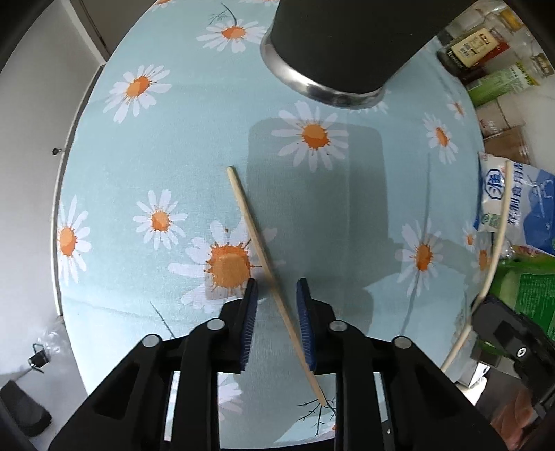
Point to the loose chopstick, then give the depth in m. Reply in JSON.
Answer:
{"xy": [264, 260], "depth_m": 0.131}

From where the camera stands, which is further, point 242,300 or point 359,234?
point 359,234

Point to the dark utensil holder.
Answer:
(350, 45)

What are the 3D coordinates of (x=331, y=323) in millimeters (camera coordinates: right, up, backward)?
(21, -37, -79)

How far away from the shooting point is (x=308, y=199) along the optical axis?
13.7cm

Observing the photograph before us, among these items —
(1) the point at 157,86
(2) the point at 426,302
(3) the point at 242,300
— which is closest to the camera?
(3) the point at 242,300

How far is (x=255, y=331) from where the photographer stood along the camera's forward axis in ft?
0.42

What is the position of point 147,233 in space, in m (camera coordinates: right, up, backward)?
(-0.084, -0.001, -0.119)

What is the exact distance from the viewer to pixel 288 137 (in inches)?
5.34

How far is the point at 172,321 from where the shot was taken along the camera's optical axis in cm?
12.0

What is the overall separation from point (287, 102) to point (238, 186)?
0.07 metres

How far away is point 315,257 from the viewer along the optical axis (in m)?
0.14

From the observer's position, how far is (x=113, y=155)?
0.373ft

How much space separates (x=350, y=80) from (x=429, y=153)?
106 millimetres

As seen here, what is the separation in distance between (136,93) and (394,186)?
0.22 meters

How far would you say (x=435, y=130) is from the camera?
164mm

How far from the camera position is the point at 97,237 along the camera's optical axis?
111mm

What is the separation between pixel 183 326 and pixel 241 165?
0.367 ft

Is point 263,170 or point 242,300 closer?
point 242,300
